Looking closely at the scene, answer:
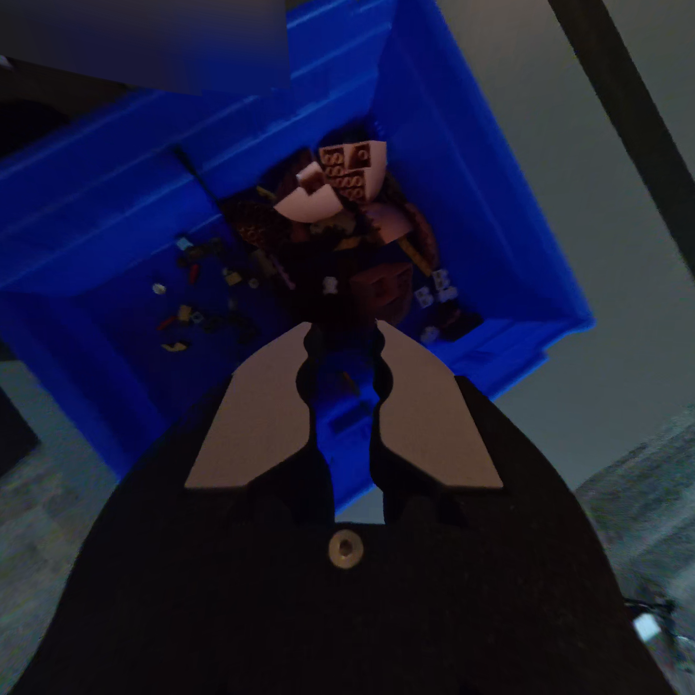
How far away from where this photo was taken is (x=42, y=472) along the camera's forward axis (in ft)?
2.748

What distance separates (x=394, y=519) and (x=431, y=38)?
0.948 feet

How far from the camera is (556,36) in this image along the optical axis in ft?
0.859

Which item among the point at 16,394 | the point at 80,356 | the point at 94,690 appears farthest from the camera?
the point at 16,394

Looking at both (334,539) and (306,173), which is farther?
(306,173)

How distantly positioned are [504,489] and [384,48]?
0.241m

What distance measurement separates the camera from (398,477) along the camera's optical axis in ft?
0.228

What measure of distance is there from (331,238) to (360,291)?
4.7 cm

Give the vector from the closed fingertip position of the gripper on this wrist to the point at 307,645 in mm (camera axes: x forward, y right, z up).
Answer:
(-104, -4, -51)

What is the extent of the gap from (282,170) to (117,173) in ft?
0.361

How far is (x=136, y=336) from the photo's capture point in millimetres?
225

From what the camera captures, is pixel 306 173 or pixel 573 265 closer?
pixel 306 173

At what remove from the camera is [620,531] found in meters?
1.037

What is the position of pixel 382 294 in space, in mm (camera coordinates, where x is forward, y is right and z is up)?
(223, 27, 40)

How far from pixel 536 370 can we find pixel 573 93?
253 mm

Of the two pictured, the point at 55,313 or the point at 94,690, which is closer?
the point at 94,690

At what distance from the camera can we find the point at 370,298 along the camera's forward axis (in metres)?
0.223

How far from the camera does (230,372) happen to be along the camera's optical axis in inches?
9.32

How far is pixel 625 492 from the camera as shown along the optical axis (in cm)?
103.4

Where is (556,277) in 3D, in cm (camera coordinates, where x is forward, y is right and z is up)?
(16.6, 11.9, 4.0)

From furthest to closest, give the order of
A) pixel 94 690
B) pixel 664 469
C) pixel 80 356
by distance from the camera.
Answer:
pixel 664 469, pixel 80 356, pixel 94 690

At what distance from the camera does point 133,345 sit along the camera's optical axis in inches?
8.88

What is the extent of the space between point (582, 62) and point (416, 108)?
21.8cm

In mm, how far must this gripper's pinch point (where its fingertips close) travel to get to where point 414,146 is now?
148

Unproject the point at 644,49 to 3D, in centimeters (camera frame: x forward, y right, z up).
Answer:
(27.0, 27.6, 27.6)

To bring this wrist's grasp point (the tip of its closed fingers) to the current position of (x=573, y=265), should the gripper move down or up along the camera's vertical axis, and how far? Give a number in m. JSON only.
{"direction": "up", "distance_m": 0.066}

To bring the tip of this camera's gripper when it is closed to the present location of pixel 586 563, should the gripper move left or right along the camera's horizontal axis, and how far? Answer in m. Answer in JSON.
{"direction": "right", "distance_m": 0.043}
